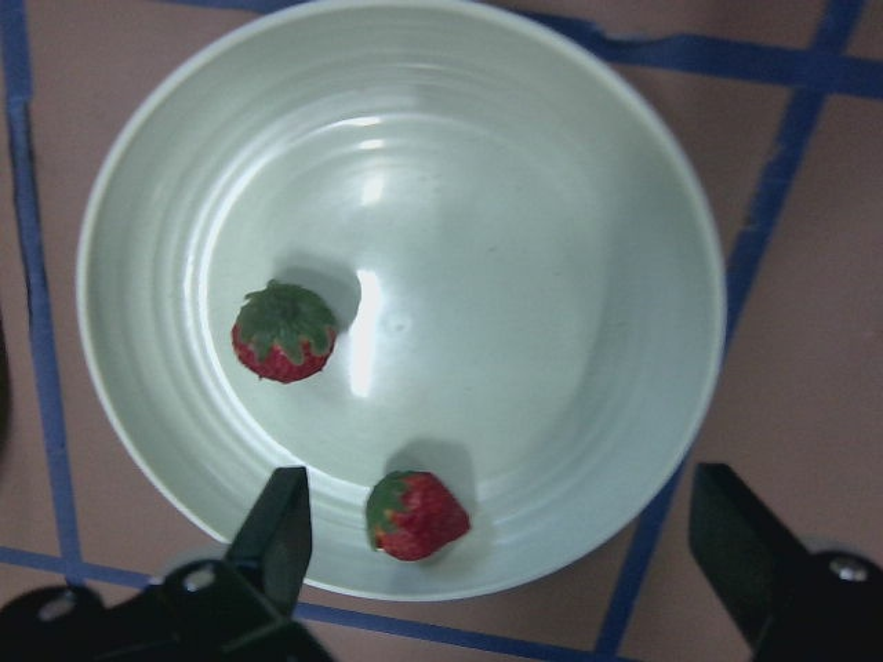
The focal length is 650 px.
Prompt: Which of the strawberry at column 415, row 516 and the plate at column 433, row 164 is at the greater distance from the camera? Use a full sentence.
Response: Seen from the camera, of the strawberry at column 415, row 516 and the plate at column 433, row 164 the further one is the strawberry.

